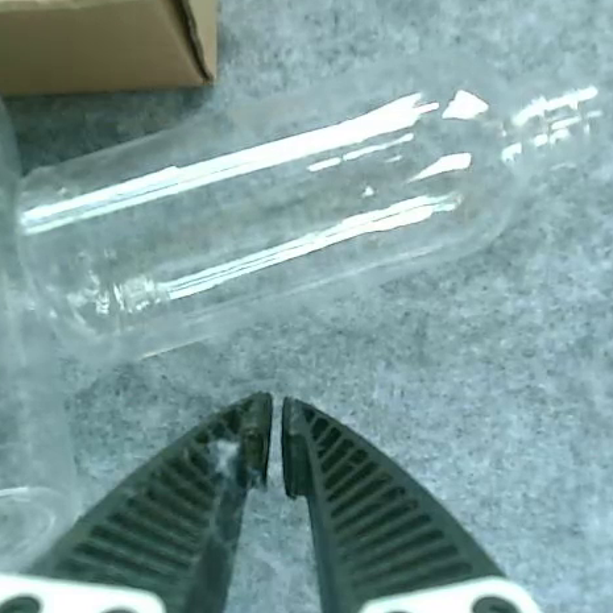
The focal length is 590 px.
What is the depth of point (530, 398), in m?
0.134
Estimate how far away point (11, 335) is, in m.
0.141
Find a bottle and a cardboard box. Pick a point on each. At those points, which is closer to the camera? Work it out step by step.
Bottle: pixel (165, 239), depth ~ 14.3 cm
Cardboard box: pixel (36, 36), depth ~ 11.8 cm
Depths: 11.8 < 14.3
Closer to the camera: cardboard box
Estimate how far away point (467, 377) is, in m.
0.135
